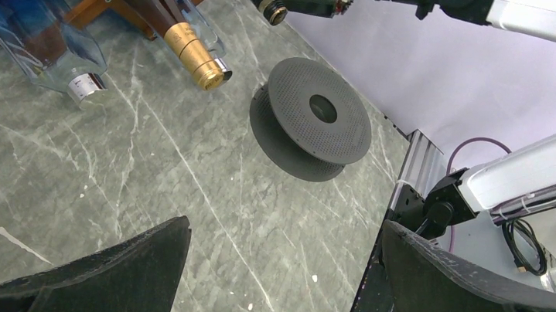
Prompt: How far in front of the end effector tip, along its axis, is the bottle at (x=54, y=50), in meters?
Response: Around 0.221 m forward.

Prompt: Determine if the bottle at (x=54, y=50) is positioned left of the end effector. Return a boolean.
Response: true

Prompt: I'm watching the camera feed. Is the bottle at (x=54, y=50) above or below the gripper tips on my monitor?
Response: The bottle at (x=54, y=50) appears above the gripper tips in the photo.

